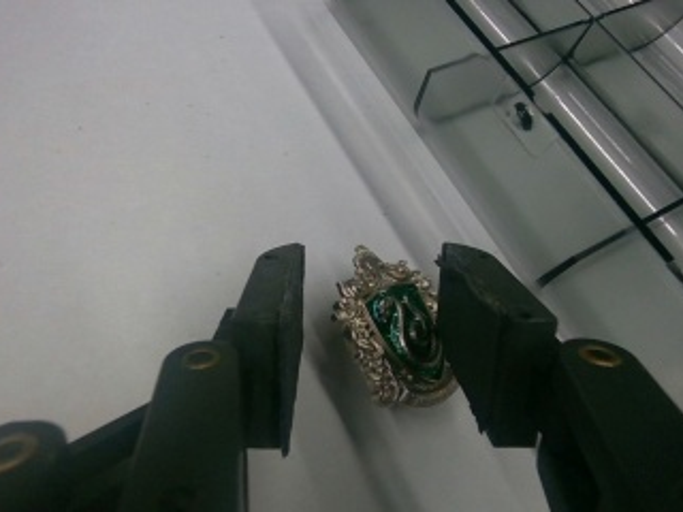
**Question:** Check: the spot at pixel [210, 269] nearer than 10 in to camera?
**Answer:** yes

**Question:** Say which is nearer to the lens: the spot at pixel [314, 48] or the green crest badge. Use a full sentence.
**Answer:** Out of the spot at pixel [314, 48] and the green crest badge, closest to the camera is the green crest badge.

